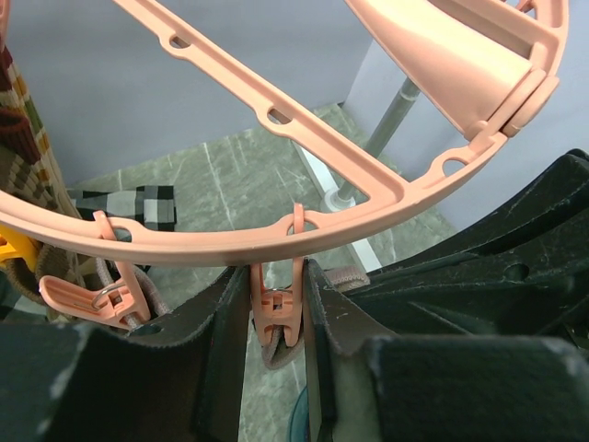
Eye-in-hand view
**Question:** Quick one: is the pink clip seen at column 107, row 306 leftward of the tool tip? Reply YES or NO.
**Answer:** YES

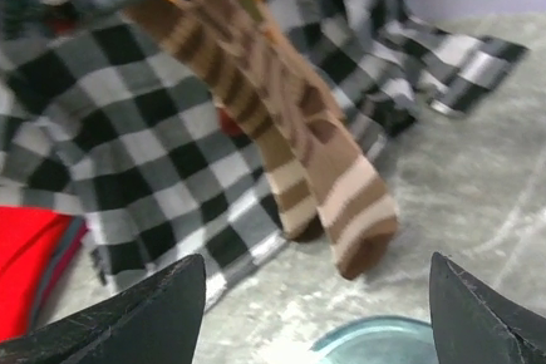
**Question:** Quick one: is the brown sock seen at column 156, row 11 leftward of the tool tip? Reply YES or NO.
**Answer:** YES

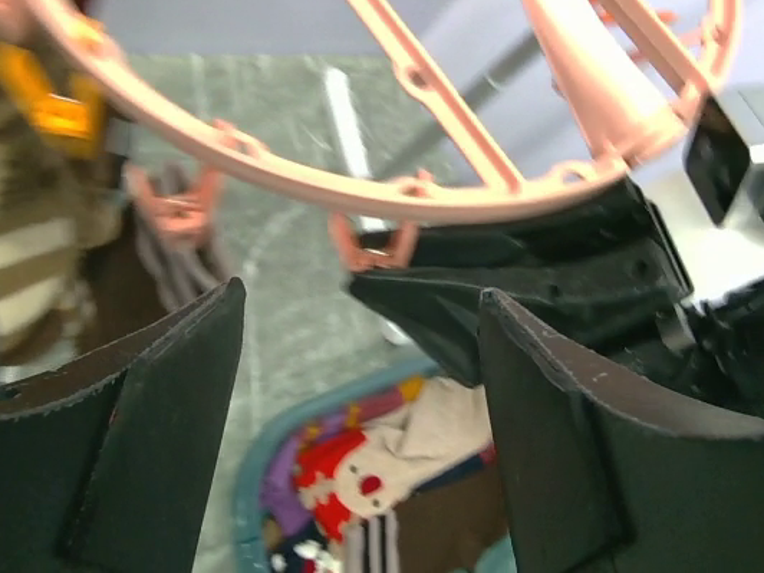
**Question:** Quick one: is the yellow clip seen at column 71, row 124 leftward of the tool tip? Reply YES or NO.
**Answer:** YES

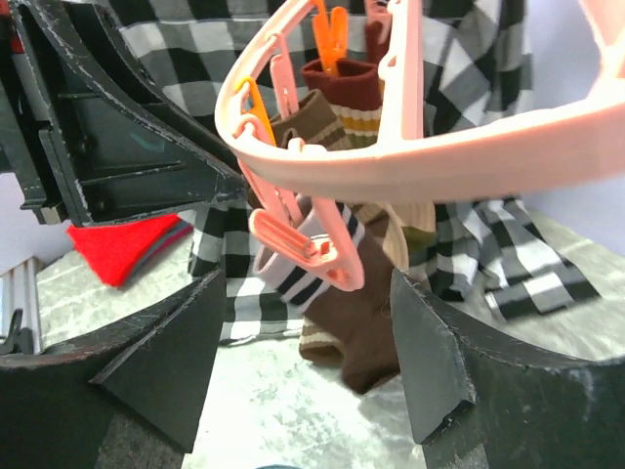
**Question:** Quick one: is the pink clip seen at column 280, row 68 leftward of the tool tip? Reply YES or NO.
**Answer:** YES

